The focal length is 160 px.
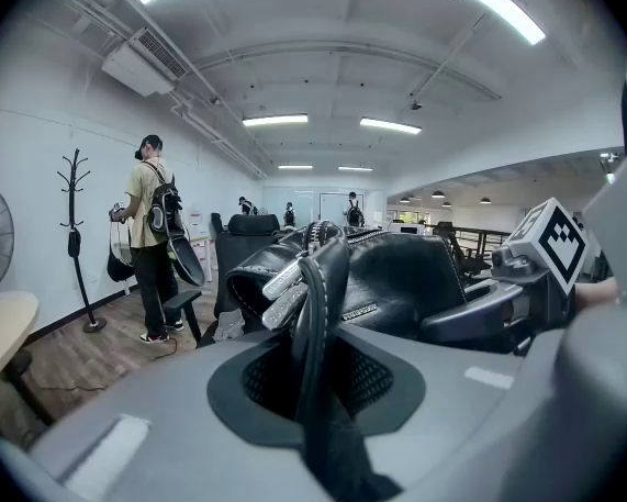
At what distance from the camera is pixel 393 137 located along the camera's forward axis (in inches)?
144.44

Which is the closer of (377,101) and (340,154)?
(377,101)

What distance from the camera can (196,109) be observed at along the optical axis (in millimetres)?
1996

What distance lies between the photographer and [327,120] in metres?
3.241

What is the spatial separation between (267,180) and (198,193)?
9.386ft

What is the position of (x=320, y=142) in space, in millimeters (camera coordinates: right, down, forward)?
(205, -3200, 4334)

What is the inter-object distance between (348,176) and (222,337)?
5.704 metres

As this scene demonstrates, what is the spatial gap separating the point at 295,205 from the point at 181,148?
137.23 inches

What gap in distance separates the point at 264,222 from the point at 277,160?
16.710 feet

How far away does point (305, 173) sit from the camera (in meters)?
5.345

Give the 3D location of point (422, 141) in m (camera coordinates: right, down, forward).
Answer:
(2.944, -2.939, 3.498)

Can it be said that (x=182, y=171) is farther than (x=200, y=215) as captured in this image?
No

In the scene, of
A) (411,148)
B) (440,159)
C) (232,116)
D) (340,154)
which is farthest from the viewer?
(340,154)

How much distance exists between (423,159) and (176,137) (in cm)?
594.4

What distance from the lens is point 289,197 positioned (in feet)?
17.083

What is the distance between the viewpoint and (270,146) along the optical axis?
4.514 meters

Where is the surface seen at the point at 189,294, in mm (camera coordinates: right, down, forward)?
(-561, 203, 634)

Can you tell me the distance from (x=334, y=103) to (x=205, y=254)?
3.713 metres

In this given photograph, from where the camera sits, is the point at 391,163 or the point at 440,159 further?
the point at 391,163

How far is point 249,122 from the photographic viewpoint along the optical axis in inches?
95.98

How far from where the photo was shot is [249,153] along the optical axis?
4.255 m

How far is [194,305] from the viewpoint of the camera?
1.701m

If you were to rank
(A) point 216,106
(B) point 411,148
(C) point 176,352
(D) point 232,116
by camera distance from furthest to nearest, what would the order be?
1. (B) point 411,148
2. (D) point 232,116
3. (A) point 216,106
4. (C) point 176,352
